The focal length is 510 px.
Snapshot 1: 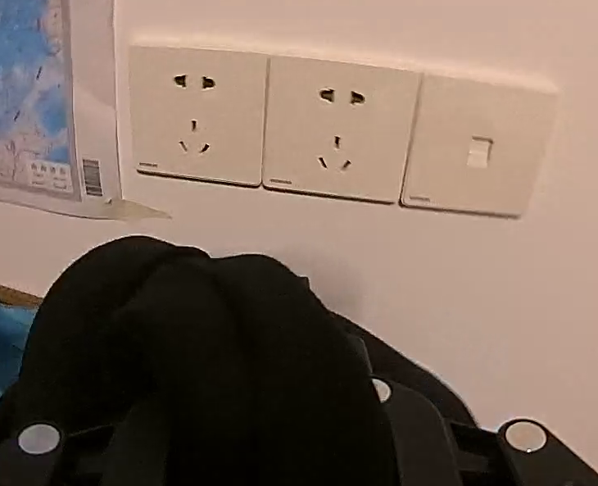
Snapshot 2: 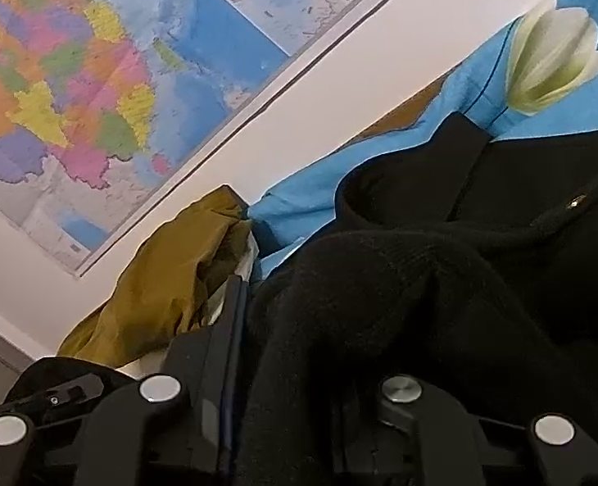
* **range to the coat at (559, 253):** 21.2 centimeters
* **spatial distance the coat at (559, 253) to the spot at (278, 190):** 45.7 centimeters
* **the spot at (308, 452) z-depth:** 7.6 centimeters
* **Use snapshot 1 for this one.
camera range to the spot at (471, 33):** 27.1 centimeters
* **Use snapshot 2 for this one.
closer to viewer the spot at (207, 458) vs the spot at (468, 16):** the spot at (207, 458)
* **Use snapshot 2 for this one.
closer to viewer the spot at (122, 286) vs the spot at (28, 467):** the spot at (28, 467)
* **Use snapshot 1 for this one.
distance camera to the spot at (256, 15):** 27.3 centimeters
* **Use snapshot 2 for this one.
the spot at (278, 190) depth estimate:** 63.9 centimeters
